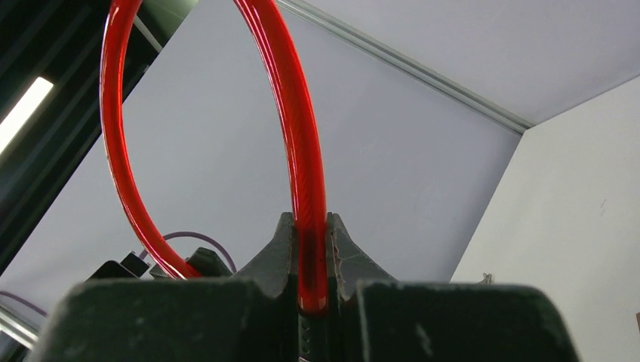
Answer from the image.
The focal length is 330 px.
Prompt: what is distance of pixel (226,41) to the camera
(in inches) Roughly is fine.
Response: about 34 inches

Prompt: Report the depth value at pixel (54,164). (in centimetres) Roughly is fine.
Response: about 207 centimetres

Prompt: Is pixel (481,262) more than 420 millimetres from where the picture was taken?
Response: yes

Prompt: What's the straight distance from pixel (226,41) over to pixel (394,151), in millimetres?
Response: about 527 millimetres

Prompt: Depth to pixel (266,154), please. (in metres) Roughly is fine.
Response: about 0.82 metres

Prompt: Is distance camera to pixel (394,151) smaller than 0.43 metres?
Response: no

